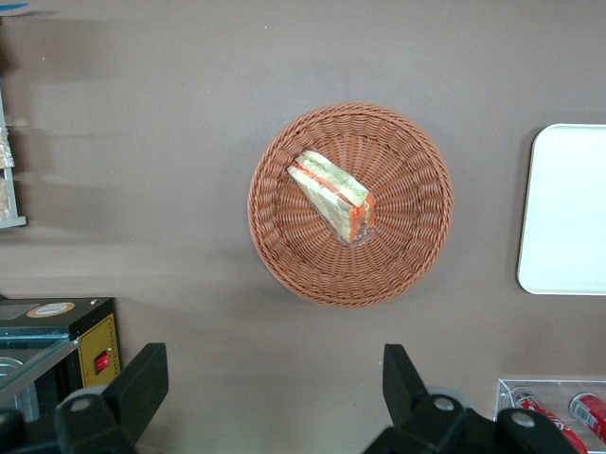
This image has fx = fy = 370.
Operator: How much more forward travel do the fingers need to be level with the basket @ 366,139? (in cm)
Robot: Approximately 41.2 cm
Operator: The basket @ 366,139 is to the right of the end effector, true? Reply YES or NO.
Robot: YES
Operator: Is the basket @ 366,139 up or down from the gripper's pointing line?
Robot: Up
